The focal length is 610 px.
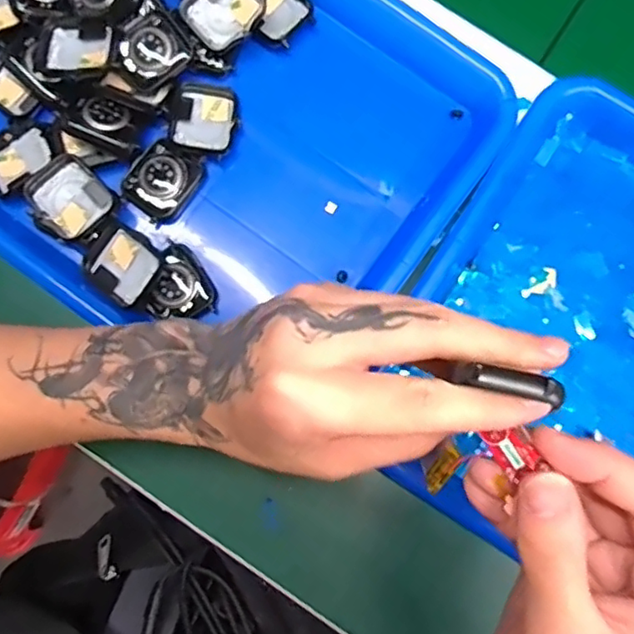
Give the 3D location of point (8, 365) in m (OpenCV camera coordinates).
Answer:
(-0.140, 0.022, 0.277)

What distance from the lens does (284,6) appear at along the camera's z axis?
14.68 inches

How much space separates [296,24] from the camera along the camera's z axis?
36.6cm

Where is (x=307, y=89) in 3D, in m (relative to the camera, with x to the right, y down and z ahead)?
(-0.006, -0.139, 0.373)

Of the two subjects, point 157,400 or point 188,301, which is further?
point 188,301

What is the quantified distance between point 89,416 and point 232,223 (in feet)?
0.473

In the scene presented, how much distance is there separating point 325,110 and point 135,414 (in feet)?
0.716

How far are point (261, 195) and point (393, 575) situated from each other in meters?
0.237

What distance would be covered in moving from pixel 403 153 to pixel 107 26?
0.604ft

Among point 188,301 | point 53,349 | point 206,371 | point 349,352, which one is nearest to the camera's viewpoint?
point 349,352

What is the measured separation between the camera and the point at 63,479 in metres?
1.008

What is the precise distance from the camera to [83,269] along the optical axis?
34.5cm

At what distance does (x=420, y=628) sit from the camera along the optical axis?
343 mm

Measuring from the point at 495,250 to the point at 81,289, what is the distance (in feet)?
0.782

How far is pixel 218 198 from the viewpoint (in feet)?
1.181

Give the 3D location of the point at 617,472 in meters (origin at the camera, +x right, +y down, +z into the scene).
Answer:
(0.096, 0.050, 0.195)

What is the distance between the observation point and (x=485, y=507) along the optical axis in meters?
0.219

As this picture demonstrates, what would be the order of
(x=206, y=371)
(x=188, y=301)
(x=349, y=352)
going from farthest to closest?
(x=188, y=301)
(x=206, y=371)
(x=349, y=352)

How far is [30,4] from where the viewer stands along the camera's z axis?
0.351 m

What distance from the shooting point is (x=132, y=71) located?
35.1 centimetres

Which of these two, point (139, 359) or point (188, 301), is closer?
point (139, 359)

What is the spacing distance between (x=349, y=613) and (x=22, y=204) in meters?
0.297

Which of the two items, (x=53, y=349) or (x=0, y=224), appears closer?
(x=53, y=349)
